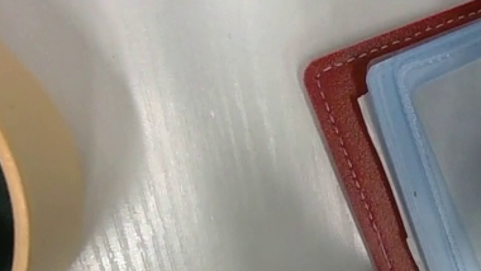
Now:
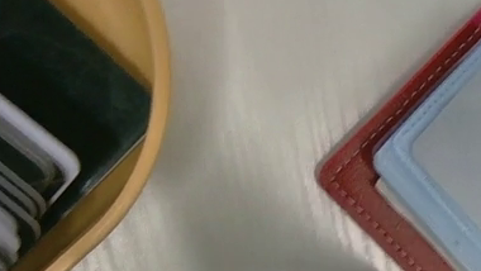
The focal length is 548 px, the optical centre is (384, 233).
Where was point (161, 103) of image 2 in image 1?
[19, 253]
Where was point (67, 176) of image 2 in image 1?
out of view
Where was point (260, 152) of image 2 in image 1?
[176, 247]
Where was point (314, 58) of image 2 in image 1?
[229, 157]
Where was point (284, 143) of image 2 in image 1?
[200, 238]
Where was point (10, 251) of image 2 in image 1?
out of view
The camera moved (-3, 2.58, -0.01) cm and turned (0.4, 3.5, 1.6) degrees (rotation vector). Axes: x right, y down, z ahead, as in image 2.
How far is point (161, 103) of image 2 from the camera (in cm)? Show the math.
Same point in image 1: (19, 253)
Lens distortion: small
Corrected for the turn = (19, 253) rotated by (-0.4, -3.5, -1.6) degrees = (-31, 269)
Disparity in x = -31 - 161 = -192 px
Pixels from centre = -31 - 384 = -415 px
Depth = (focal length * move right - pixels from centre * move ahead) / disparity = (548 * (-3) - (-415) * (-0.01)) / (-192) = (-1644 - 4.15) / (-192) = -1648.15 / (-192) = 8.6 cm
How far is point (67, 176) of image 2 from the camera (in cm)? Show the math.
Same point in image 1: out of view, so can't triangulate
Depth by eye ≈ 9.6 cm
